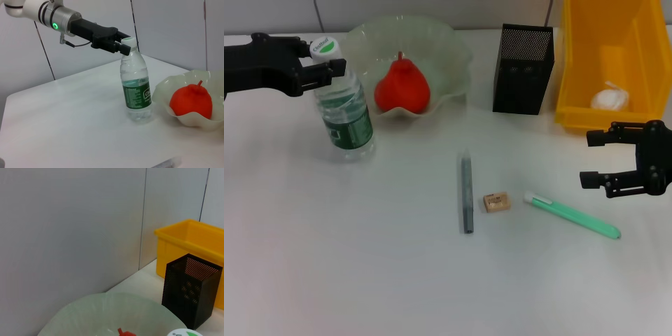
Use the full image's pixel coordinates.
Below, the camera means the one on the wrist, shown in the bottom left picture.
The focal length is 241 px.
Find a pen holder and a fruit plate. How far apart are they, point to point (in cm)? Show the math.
Pen holder: pixel (191, 290), depth ~ 40.5 cm
Fruit plate: pixel (79, 312), depth ~ 40.3 cm
Difference in the image plane ~ 18.9 cm
Depth difference = 40.5 - 40.3 = 0.2 cm
Distance = sqrt(difference in the image plane**2 + depth difference**2) = sqrt(18.9**2 + 0.2**2) = 18.9 cm
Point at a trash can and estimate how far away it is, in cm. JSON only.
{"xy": [206, 245], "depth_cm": 60.1}
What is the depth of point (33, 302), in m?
0.379
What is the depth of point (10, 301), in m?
0.344
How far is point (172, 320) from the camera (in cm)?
38.8
